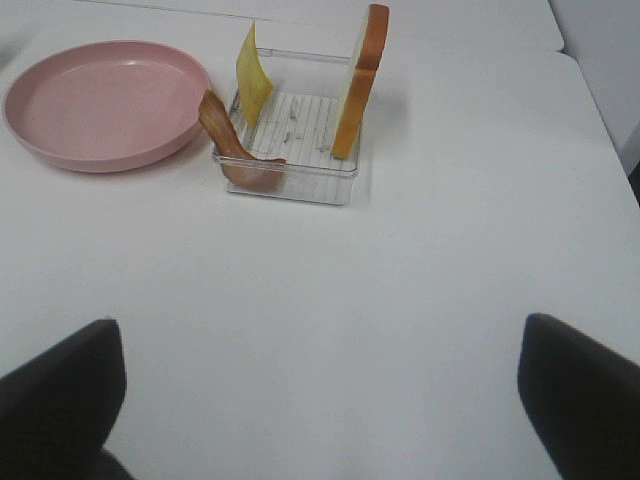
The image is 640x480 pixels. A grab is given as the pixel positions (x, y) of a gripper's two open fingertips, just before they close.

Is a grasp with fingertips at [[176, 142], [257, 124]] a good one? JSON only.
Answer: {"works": true}

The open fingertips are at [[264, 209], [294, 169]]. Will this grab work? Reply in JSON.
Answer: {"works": true}

